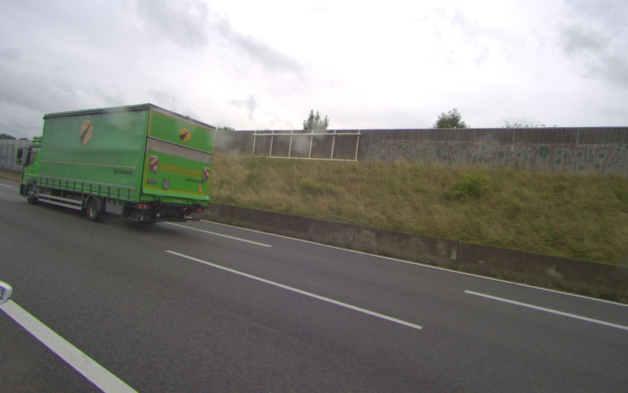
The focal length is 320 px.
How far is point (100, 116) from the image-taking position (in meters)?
11.0

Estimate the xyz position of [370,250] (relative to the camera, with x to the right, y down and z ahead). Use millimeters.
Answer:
(2212, 1733, 12977)

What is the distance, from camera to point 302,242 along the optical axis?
13152 mm

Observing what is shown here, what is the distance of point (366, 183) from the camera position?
1962cm

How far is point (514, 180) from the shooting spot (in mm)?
17048

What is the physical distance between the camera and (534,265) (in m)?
10.6

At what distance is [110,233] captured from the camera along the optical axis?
9.25 meters

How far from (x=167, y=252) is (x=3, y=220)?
5.43m

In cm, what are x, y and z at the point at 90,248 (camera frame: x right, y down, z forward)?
(-483, 90, 693)

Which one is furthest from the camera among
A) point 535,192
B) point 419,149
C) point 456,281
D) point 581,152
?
point 419,149

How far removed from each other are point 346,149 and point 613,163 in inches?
607

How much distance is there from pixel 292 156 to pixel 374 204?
37.6 ft

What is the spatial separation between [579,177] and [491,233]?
637cm

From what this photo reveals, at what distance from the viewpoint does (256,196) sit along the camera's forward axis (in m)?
20.4

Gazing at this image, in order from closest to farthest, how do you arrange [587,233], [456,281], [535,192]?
[456,281] < [587,233] < [535,192]

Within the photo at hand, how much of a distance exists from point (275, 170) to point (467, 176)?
13.2 metres

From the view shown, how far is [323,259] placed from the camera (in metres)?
9.69

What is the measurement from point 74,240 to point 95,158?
4518mm

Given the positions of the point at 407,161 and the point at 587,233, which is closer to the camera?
the point at 587,233

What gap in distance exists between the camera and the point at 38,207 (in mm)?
13248

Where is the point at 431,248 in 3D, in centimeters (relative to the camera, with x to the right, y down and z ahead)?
(431, 154, 1202)

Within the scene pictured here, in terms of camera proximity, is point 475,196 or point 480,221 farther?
point 475,196

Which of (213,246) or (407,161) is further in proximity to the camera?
(407,161)
